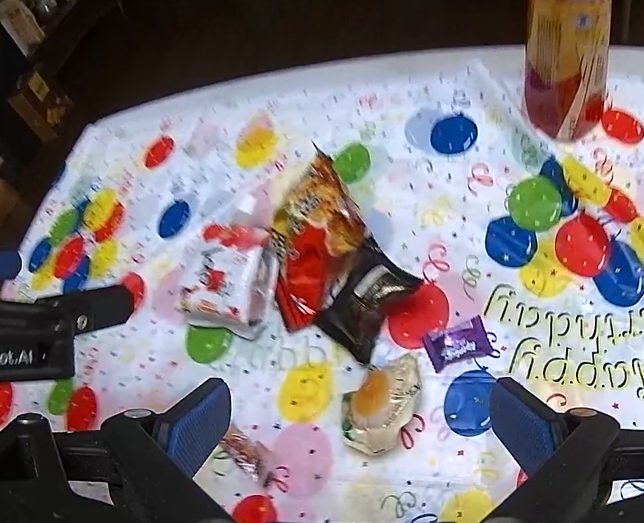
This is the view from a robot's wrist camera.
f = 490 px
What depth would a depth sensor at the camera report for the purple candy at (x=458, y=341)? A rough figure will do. 0.31 meters.
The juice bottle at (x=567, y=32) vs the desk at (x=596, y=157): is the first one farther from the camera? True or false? False.
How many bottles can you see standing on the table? There is one bottle standing on the table.
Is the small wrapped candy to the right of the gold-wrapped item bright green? No, the small wrapped candy to the right of the gold-wrapped item is purple.
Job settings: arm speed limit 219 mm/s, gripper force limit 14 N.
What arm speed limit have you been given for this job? 219 mm/s
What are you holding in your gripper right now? I'm not holding anything; my gripper is open and empty.
